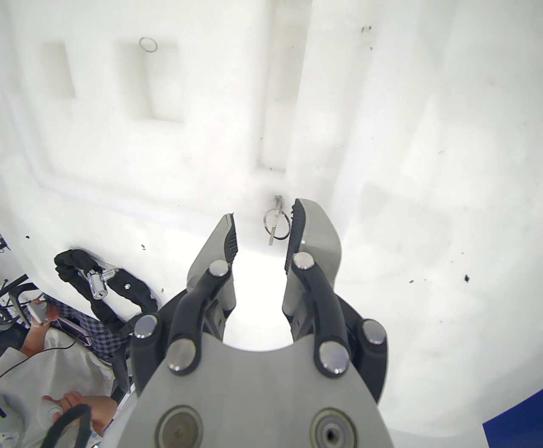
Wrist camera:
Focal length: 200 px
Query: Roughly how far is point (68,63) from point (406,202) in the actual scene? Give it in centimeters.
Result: 27.4 cm
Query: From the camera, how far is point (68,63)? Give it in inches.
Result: 5.4 in
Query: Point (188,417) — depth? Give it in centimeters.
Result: 4.6 cm
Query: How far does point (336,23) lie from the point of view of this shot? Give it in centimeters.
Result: 9.8 cm
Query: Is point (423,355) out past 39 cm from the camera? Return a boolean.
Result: false
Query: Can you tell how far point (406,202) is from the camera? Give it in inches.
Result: 5.7 in
